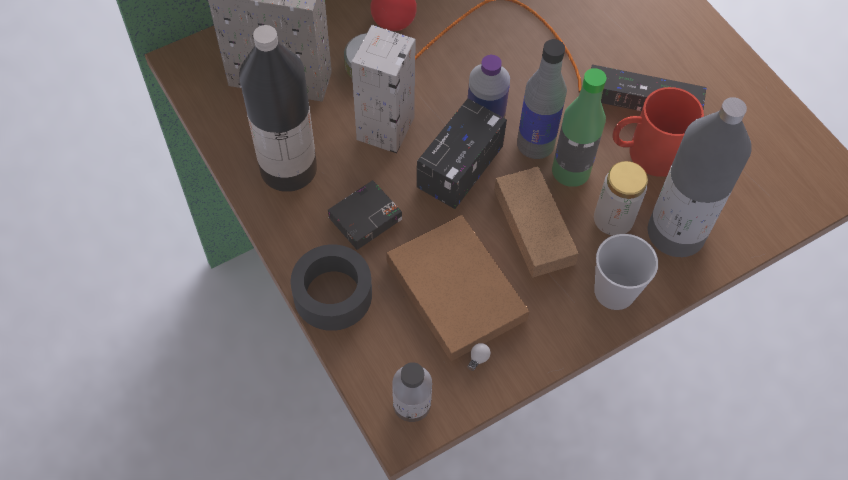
Measured from the camera, the farther of the box at (535, 222) and point (10, 272) is point (10, 272).
Measured from the camera, the farther of the jar at (620, 198) and point (165, 306) is point (165, 306).
Measured from the camera, the farther of the cup at (623, 269) and point (245, 392) is point (245, 392).
Measured from the camera, the farther of point (155, 250) and point (652, 129) is point (155, 250).
Measured from the camera, the farther of point (335, 400) and point (514, 216) is point (335, 400).
The actual distance between the box at (535, 222) and the jar at (620, 198) is close to 13 centimeters.
